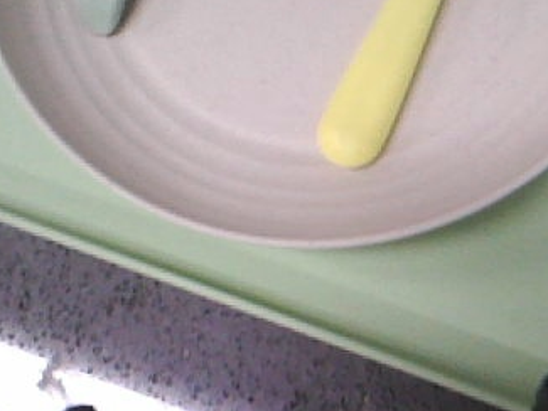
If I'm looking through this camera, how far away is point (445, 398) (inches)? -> 10.3
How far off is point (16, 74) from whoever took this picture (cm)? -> 26.5
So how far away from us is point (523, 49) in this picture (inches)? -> 11.0
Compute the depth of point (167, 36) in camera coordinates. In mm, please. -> 293
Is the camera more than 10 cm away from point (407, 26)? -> yes
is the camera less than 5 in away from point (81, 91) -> no
